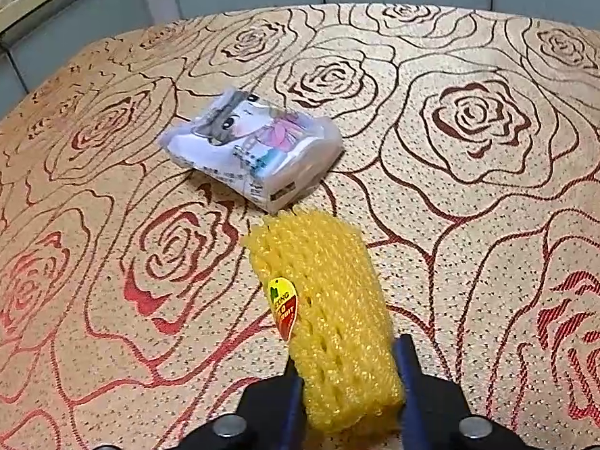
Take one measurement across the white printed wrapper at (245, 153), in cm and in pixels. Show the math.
True span ≈ 3.9 cm
Endpoints: (228, 186), (271, 105)
Span in the image = √((271 - 228)² + (186 - 105)²) = 92 px
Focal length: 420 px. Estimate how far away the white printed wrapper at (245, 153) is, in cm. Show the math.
Depth = focal length · true span / span in the image = 420 · 3.9 / 92 = 17.8 cm
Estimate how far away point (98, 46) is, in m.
0.409
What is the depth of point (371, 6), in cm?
33.8
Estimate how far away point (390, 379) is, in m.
0.100
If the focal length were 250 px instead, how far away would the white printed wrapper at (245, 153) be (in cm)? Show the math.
Depth = focal length · true span / span in the image = 250 · 3.9 / 92 = 10.6 cm
